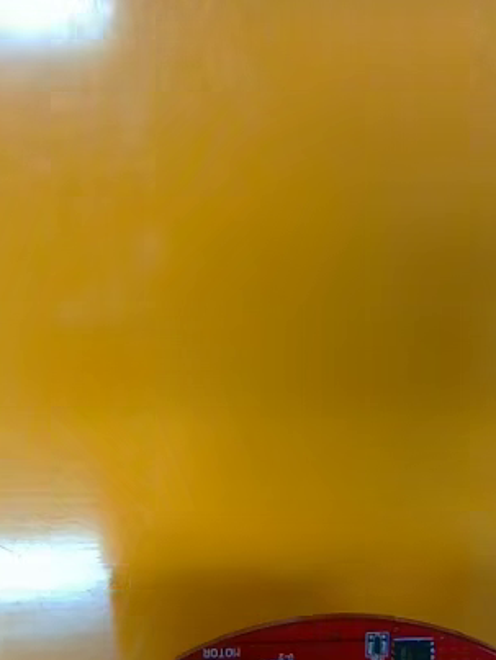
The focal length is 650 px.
The point at <197, 305> sits 10.6 cm from the camera.
The point at <280, 38> has a depth from the camera of 9.6 cm.
From the lens, the point at <279, 570> is about 12.3 cm away.
The distance from the camera to the point at <473, 149> is 10.2 cm.
